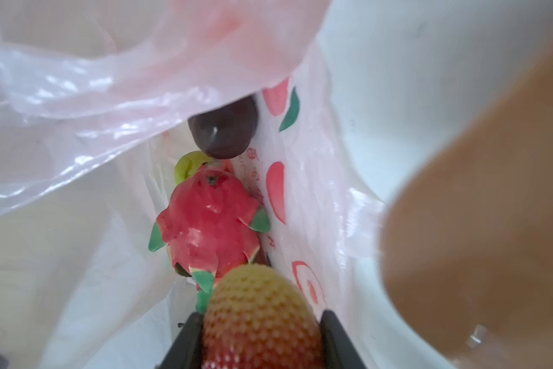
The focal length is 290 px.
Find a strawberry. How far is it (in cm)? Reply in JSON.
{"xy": [263, 363], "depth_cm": 7.0}
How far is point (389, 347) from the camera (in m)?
0.169
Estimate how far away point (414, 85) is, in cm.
10.4
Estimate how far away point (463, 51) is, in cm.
8.8
